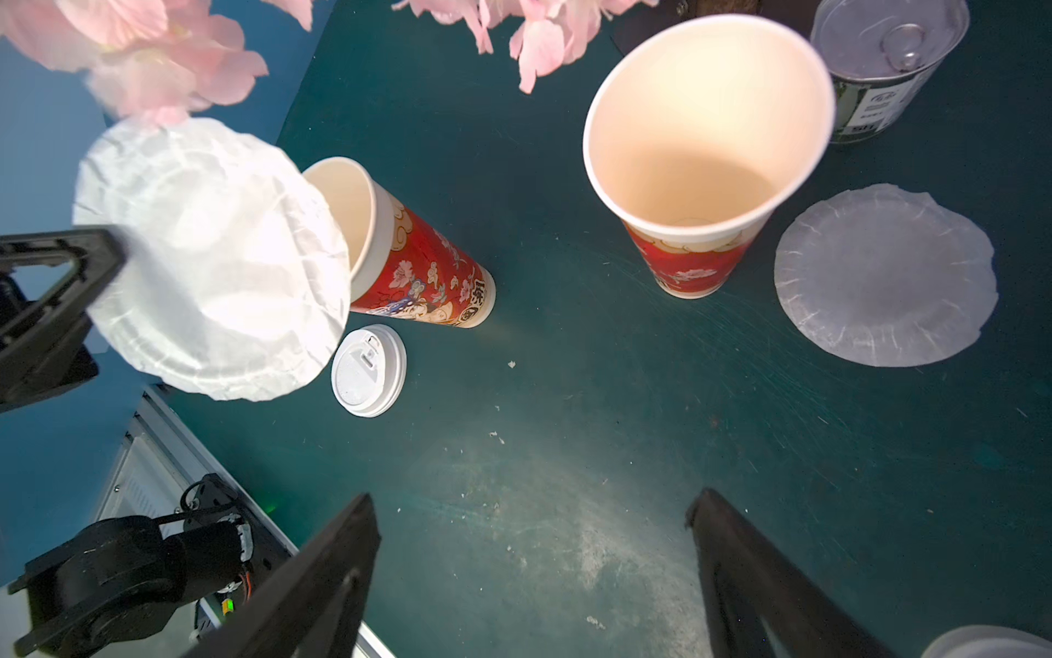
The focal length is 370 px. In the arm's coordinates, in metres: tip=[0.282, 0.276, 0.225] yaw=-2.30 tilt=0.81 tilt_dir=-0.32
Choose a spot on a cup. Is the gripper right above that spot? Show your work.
Cup: pixel (710, 115)
Spot straight below the gripper: (632, 460)
Offset right in the picture ≈ 0.063 m
Offset up in the picture ≈ 0.157 m
Picture right, in the arm's axes = (cos(yaw), sin(yaw)) = (cos(-2.30), sin(-2.30)) = (-0.666, -0.746)
Picture up, in the arm's axes = (-sin(yaw), cos(yaw)) = (0.746, -0.666)
Move = offset right × picture right + offset up × picture up = 0.063 × (-0.666, -0.746) + 0.157 × (0.746, -0.666) = (0.075, -0.152) m
Target = tip + move = (0.282, 0.276) + (0.075, -0.152) = (0.357, 0.124) m
Distance to move = √(0.075² + (-0.152)²) = 0.169 m
Lined up (within 0.02 m)? 0.169 ≥ 0.02, so no
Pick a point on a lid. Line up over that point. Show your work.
Lid: pixel (370, 355)
Spot straight below the gripper: (632, 460)
Offset right in the picture ≈ -0.255 m
Offset up in the picture ≈ 0.089 m
Picture right, in the arm's axes = (cos(yaw), sin(yaw)) = (cos(-2.30), sin(-2.30)) = (-0.666, -0.746)
Picture up, in the arm's axes = (-sin(yaw), cos(yaw)) = (0.746, -0.666)
Move = offset right × picture right + offset up × picture up = -0.255 × (-0.666, -0.746) + 0.089 × (0.746, -0.666) = (0.236, 0.131) m
Target = tip + move = (0.282, 0.276) + (0.236, 0.131) = (0.518, 0.407) m
Distance to move = √(0.236² + 0.131²) = 0.270 m
Lined up to begin with (within 0.02 m)? 0.270 ≥ 0.02, so no
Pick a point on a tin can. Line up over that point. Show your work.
Tin can: pixel (882, 44)
Spot straight below the gripper: (632, 460)
Offset right in the picture ≈ 0.171 m
Offset up in the picture ≈ 0.233 m
Picture right, in the arm's axes = (cos(yaw), sin(yaw)) = (cos(-2.30), sin(-2.30)) = (-0.666, -0.746)
Picture up, in the arm's axes = (-sin(yaw), cos(yaw)) = (0.746, -0.666)
Move = offset right × picture right + offset up × picture up = 0.171 × (-0.666, -0.746) + 0.233 × (0.746, -0.666) = (0.060, -0.283) m
Target = tip + move = (0.282, 0.276) + (0.060, -0.283) = (0.342, -0.007) m
Distance to move = √(0.060² + (-0.283)²) = 0.289 m
Lined up to begin with (within 0.02 m)? 0.289 ≥ 0.02, so no
